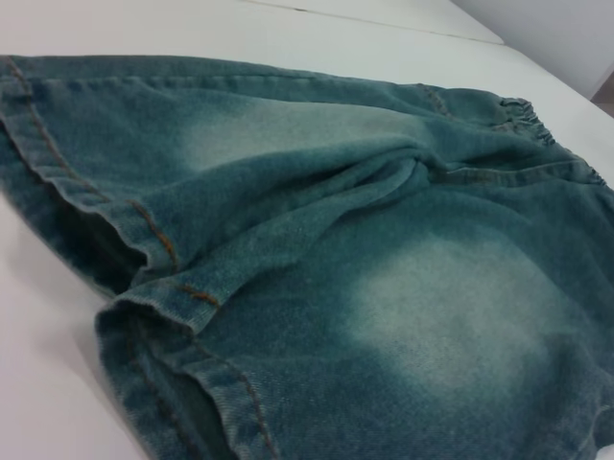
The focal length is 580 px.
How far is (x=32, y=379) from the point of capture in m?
0.197

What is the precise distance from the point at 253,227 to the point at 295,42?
12.34 inches

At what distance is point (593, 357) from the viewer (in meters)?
0.329

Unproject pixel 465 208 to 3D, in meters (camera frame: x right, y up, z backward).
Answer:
(0.112, 0.017, -0.400)

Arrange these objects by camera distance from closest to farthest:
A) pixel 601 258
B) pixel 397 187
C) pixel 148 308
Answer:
1. pixel 148 308
2. pixel 397 187
3. pixel 601 258

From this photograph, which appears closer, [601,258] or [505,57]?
[601,258]

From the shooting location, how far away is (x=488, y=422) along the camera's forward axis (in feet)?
0.863

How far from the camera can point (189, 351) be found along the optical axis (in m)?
0.226

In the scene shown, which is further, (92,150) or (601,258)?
(601,258)

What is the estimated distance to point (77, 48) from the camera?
36.8cm

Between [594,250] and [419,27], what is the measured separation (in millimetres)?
461

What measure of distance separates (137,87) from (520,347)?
26.3 centimetres

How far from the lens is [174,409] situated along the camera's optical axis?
20.9cm

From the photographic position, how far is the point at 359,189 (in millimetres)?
329

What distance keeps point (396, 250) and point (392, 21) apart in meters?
0.506

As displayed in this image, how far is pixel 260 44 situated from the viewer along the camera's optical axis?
50.3cm

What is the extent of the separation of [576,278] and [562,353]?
9.3 centimetres

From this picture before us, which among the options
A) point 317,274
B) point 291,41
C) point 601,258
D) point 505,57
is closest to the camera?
point 317,274

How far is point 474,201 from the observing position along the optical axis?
1.333 feet

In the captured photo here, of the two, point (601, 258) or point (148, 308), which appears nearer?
point (148, 308)

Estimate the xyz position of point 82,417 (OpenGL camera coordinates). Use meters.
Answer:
(-0.072, -0.061, -0.195)

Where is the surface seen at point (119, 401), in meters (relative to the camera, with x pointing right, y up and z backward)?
(-0.063, -0.058, -0.205)

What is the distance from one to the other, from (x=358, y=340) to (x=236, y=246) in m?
0.070
